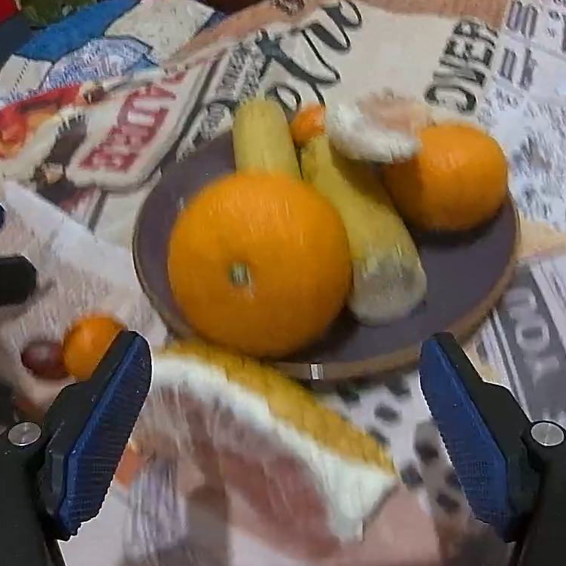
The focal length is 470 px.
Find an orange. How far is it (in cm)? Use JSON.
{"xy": [260, 275], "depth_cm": 14.5}
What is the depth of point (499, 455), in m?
0.067
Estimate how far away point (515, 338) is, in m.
0.174
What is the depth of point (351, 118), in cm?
19.4
